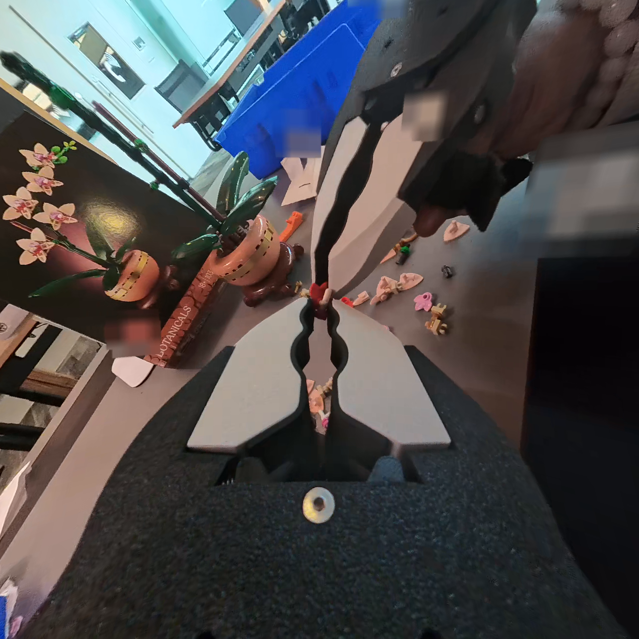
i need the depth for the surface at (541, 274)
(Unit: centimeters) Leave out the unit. 16.5
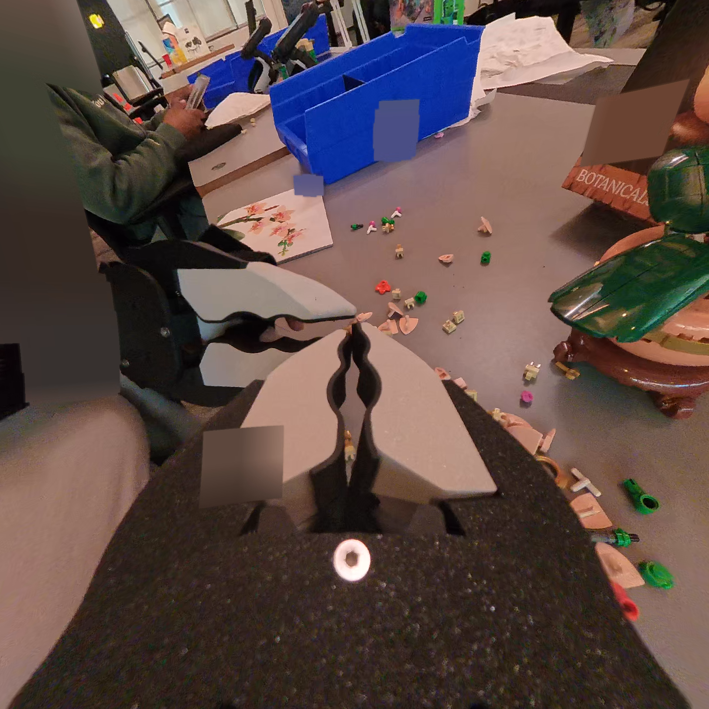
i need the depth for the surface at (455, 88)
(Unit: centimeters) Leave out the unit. 44.8
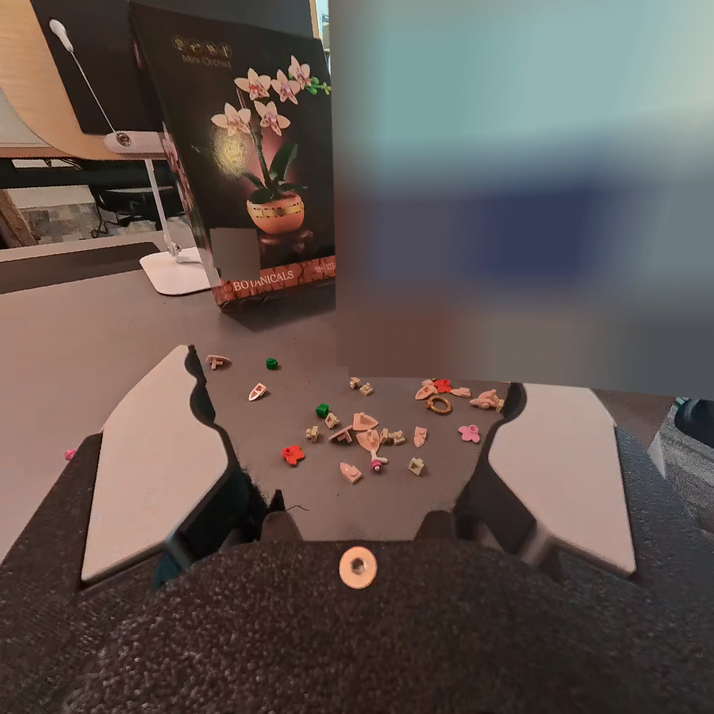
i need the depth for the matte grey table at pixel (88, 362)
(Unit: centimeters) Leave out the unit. 28.0
